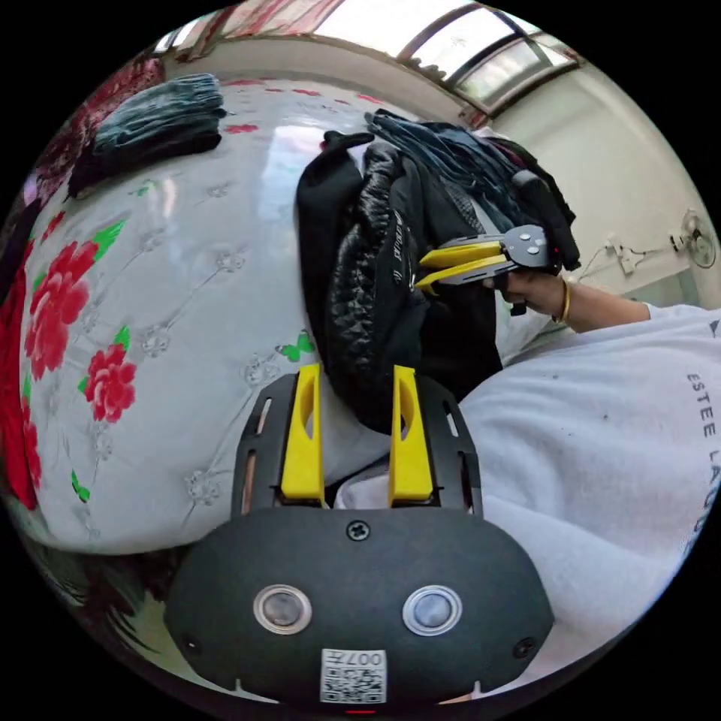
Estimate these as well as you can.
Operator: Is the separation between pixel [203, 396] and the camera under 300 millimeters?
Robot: Yes.
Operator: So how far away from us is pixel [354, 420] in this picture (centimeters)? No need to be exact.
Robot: 21 centimeters.
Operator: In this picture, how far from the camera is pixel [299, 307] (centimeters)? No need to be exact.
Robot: 22 centimeters.
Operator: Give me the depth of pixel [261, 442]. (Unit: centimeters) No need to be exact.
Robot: 7 centimeters.
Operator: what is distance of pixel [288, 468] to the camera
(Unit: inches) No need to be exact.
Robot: 3 inches.
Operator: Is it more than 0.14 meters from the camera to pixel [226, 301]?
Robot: Yes.
